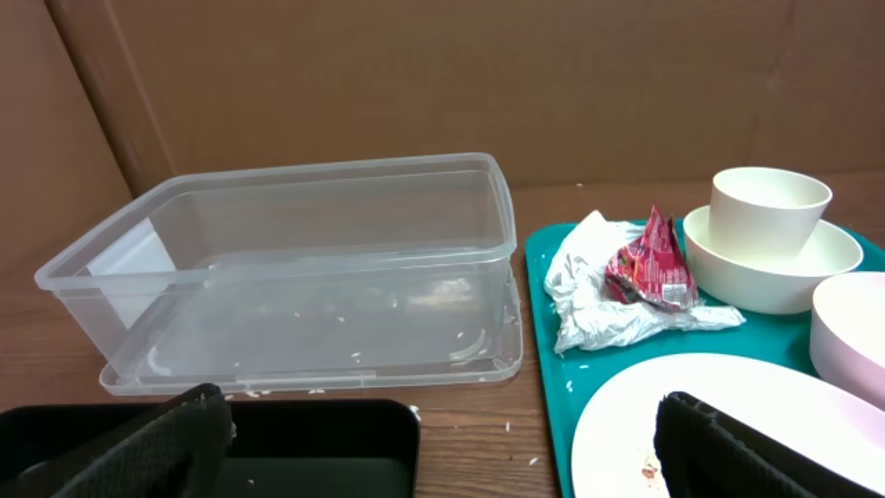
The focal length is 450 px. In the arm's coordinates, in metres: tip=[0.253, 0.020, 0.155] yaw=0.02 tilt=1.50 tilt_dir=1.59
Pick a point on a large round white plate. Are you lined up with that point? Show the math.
Large round white plate: at (806, 414)
Where the gripper would land if lowered straight down: below the image
Error right in the image ≈ 0.202 m
Error up in the image ≈ 0.111 m
Image right, in the arm's axes = (cos(yaw), sin(yaw)) = (cos(0.02), sin(0.02)) = (1.000, 0.020)
Image up, in the arm's axes = (-sin(yaw), cos(yaw)) = (-0.020, 1.000)
Move = error right · image right + error up · image up = 0.202 · (1.000, 0.020) + 0.111 · (-0.020, 1.000) = (0.200, 0.115) m
New position = tip + move = (0.253, 0.020) + (0.200, 0.115) = (0.453, 0.135) m
Distance to move = √(0.200² + 0.115²) = 0.231 m
Lined up (within 0.02 m)? 0.231 ≥ 0.02, so no
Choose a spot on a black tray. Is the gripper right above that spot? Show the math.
Black tray: at (314, 448)
Where the gripper would land if lowered straight down: below the image
Error right in the image ≈ -0.089 m
Error up in the image ≈ 0.111 m
Image right, in the arm's axes = (cos(yaw), sin(yaw)) = (cos(0.02), sin(0.02)) = (1.000, 0.020)
Image up, in the arm's axes = (-sin(yaw), cos(yaw)) = (-0.020, 1.000)
Move = error right · image right + error up · image up = -0.089 · (1.000, 0.020) + 0.111 · (-0.020, 1.000) = (-0.091, 0.109) m
New position = tip + move = (0.253, 0.020) + (-0.091, 0.109) = (0.162, 0.129) m
Distance to move = √((-0.091)² + 0.109²) = 0.142 m
Lined up (within 0.02 m)? 0.142 ≥ 0.02, so no
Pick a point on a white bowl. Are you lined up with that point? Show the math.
White bowl: at (849, 296)
Where the gripper would land if lowered straight down: below the image
Error right in the image ≈ 0.258 m
Error up in the image ≈ 0.171 m
Image right, in the arm's axes = (cos(yaw), sin(yaw)) = (cos(0.02), sin(0.02)) = (1.000, 0.020)
Image up, in the arm's axes = (-sin(yaw), cos(yaw)) = (-0.020, 1.000)
Move = error right · image right + error up · image up = 0.258 · (1.000, 0.020) + 0.171 · (-0.020, 1.000) = (0.255, 0.176) m
New position = tip + move = (0.253, 0.020) + (0.255, 0.176) = (0.508, 0.196) m
Distance to move = √(0.255² + 0.176²) = 0.310 m
Lined up (within 0.02 m)? 0.310 ≥ 0.02, so no
